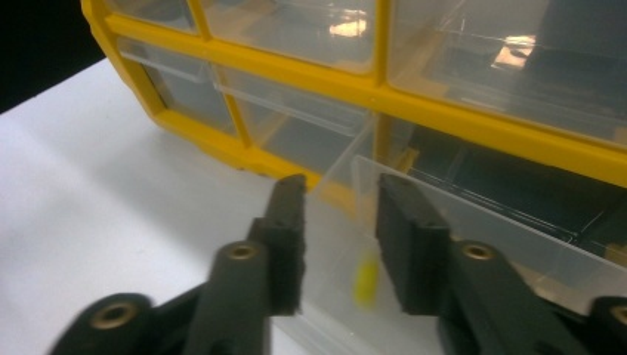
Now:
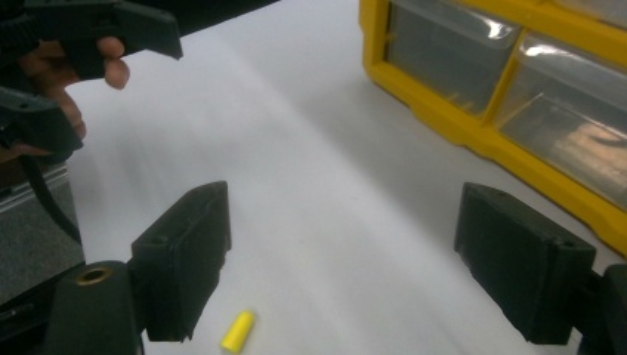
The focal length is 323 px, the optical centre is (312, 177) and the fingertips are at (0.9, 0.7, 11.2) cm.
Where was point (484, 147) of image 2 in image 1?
[250, 166]
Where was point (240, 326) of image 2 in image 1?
out of view
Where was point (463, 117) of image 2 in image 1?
[231, 144]
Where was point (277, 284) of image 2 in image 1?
out of view
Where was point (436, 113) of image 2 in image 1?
[211, 146]
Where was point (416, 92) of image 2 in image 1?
[194, 131]
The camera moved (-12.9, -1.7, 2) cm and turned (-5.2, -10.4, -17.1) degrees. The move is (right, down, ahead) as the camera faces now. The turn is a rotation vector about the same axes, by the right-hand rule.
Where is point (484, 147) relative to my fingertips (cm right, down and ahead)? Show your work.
Same point in image 1: (250, 166)
Lens distortion: small
Without the rotation = (250, 166) rotated by (5.2, 10.4, 17.1) degrees = (319, 128)
Shift in x = 319 - 484 = -165 px
Pixels from centre = 319 - 312 = 7 px
Depth = (focal length * move right - pixels from centre * move ahead) / shift = (323 * (-12.9) - 7 * 2) / (-165) = (-4166.7 - 14) / (-165) = -4180.7 / (-165) = 25.3 cm
Right of the camera = (x - centre x) * depth / focal length = (484 - 312) * 25.3 / 323 = 13.5 cm
Down from the camera = (y - centre y) * depth / focal length = (147 - 177) * 25.3 / 323 = -2.3 cm
From the fingertips = (right, down, depth) - fingertips = (13.5, -2.3, 25.3) - (0.9, 0.7, 11.2) = (12.6, -3.0, 14.1) cm
Between the fingers? no
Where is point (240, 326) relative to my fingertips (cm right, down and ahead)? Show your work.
Same point in image 1: out of view, so can't triangulate
Depth by eye ~ 19.3 cm
Right of the camera = (x - centre x) * depth / focal length = (240 - 312) * 19.3 / 323 = -4.3 cm
Down from the camera = (y - centre y) * depth / focal length = (326 - 177) * 19.3 / 323 = 8.9 cm
From the fingertips = (right, down, depth) - fingertips = (-4.3, 8.9, 19.3) - (0.9, 0.7, 11.2) = (-5.2, 8.2, 8.1) cm
Between the fingers? no
